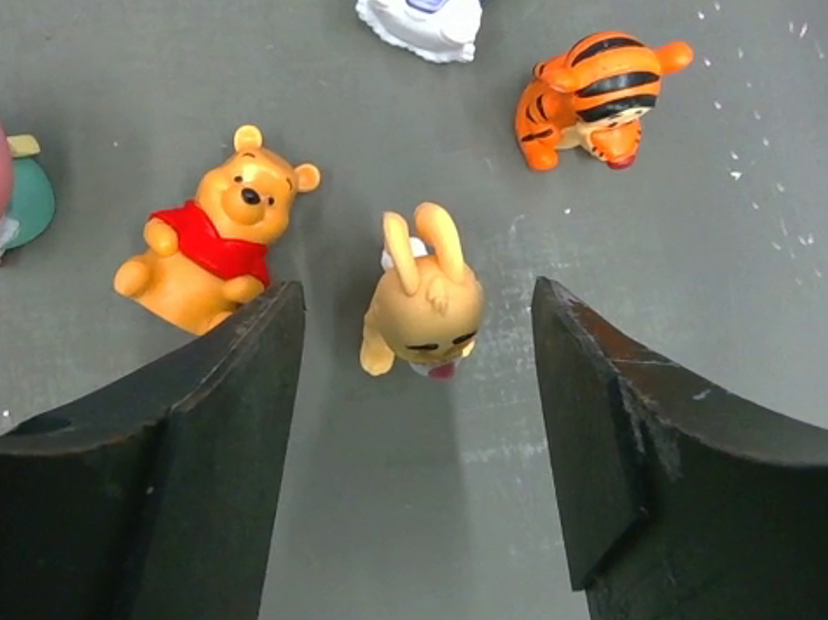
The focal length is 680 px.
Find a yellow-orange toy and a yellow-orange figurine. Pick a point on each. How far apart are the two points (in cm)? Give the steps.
Yellow-orange toy: pixel (586, 100), depth ≈ 15.5 cm
Yellow-orange figurine: pixel (201, 269), depth ≈ 15.5 cm
Offset in the image plane ≈ 9.5 cm
Depth offset = 15.5 - 15.5 = 0.0 cm
Straight-line distance = √(offset in the image plane² + depth offset²) = √(9.5² + 0.0²) = 9.5 cm
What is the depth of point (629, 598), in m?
0.083
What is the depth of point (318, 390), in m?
0.176
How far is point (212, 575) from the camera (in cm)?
8.8
